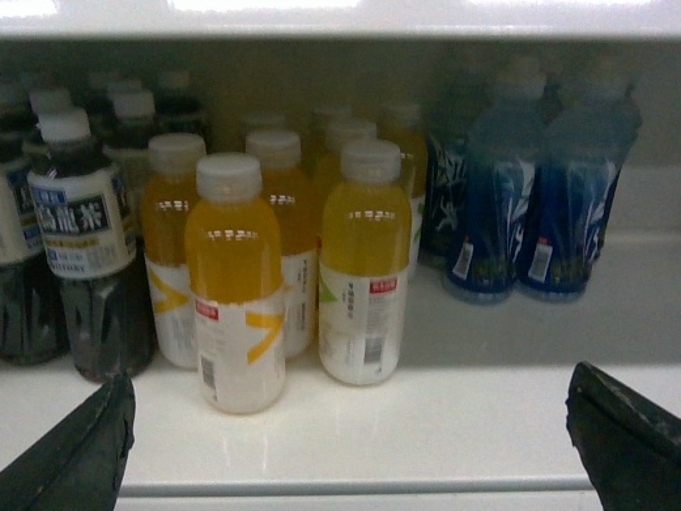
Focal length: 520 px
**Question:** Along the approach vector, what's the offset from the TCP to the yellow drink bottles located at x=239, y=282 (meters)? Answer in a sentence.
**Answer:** Looking down the gripper's axis, the fingertips are behind the yellow drink bottles located at x=239, y=282 by 0.203 meters.

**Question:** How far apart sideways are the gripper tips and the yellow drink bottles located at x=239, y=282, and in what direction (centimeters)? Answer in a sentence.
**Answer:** The lateral shift required before the jaws line up with the yellow drink bottles located at x=239, y=282 is 5.0 centimeters left.

